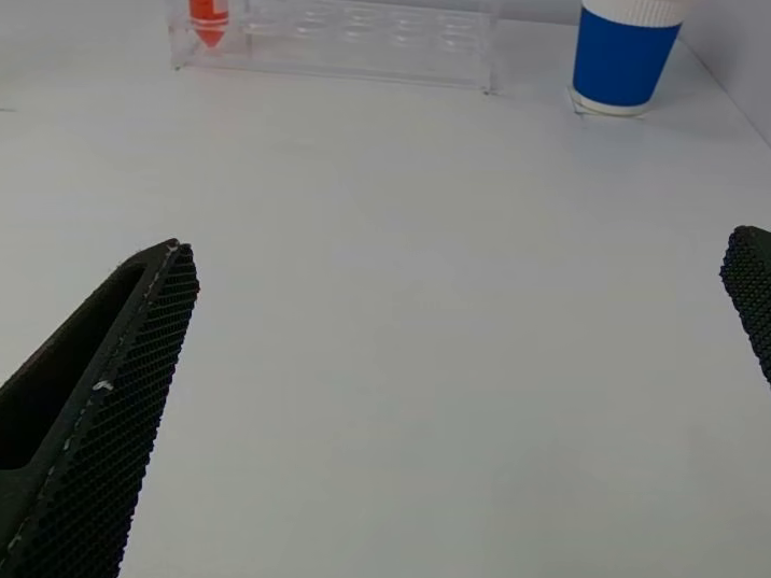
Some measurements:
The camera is 0.214 metres above the table.
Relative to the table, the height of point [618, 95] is 0.017 metres.
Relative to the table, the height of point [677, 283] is 0.000 metres.
